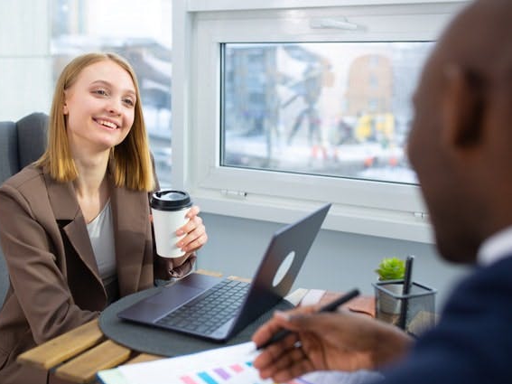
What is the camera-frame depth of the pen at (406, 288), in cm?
137.8
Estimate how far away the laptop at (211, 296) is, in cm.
139.4
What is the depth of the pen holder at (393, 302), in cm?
140.5
